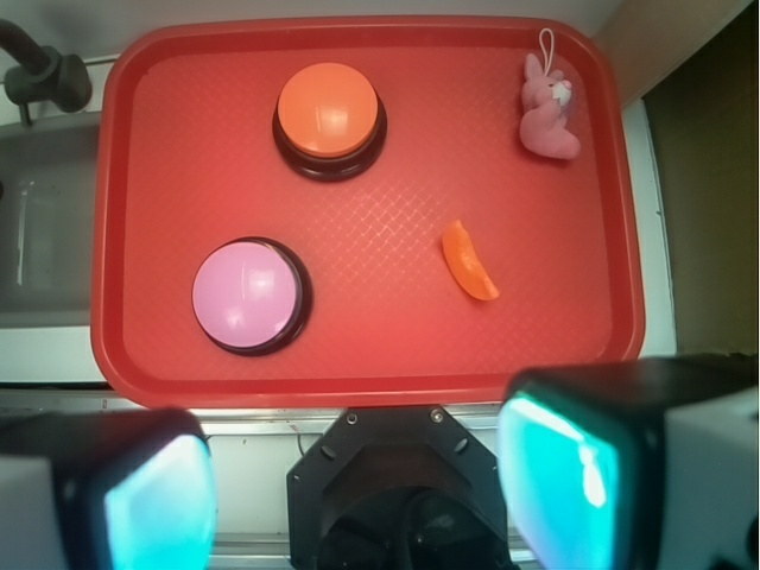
The orange button located at 328,112 measures 7.1 centimeters across.
The orange button located at 328,112 sits 27.2 centimeters from the camera.
